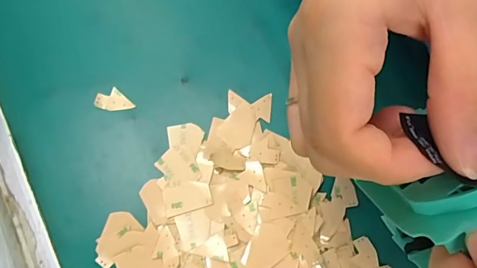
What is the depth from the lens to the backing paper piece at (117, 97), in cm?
27.6
